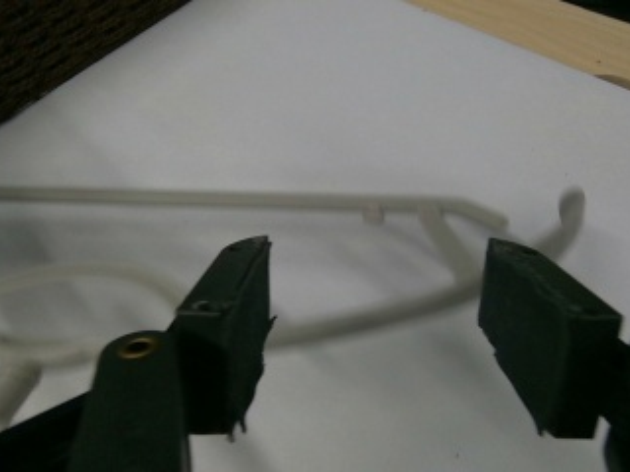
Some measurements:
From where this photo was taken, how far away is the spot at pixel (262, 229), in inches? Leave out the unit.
9.8
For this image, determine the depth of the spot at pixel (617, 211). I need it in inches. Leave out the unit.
8.9
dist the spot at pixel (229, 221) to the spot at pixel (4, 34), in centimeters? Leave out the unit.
21.0
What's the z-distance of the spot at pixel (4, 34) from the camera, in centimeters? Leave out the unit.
29.9
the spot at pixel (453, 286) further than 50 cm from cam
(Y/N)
N
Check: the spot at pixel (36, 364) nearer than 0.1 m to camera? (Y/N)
N
